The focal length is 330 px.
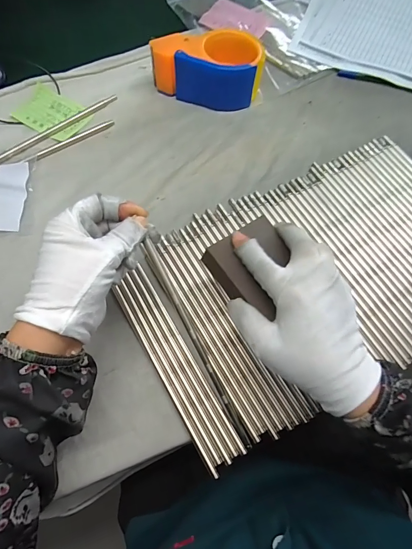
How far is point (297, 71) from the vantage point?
1.588ft

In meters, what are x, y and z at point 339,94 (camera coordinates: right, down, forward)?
(0.188, -0.253, 0.470)

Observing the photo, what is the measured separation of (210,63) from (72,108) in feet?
0.646

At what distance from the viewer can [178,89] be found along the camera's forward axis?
452 millimetres

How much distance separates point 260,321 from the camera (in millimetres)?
251

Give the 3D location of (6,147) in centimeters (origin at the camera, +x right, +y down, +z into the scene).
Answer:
(-26.1, -16.6, 43.5)

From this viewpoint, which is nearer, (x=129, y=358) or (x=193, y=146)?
(x=129, y=358)

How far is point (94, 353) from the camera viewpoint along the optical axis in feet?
1.091

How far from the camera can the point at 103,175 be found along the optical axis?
1.373 ft

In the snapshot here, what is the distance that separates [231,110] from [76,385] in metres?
0.402

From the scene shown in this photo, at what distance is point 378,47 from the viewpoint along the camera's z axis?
497mm

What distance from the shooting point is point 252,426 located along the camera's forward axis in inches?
11.83

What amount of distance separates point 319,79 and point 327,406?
44.9 centimetres

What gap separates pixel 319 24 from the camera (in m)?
0.517

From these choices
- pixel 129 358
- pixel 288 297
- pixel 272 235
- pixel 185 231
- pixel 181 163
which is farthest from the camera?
pixel 181 163

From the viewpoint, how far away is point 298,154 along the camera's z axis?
0.426 metres

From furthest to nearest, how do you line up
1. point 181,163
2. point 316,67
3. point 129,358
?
point 316,67
point 181,163
point 129,358

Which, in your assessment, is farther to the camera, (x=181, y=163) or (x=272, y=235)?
(x=181, y=163)

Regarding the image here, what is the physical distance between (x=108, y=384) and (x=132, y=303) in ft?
0.277

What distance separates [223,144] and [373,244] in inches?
8.82

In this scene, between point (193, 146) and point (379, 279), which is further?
point (193, 146)

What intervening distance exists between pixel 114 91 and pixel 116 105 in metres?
0.026

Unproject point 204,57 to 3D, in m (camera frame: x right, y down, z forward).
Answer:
(-0.001, -0.270, 0.418)
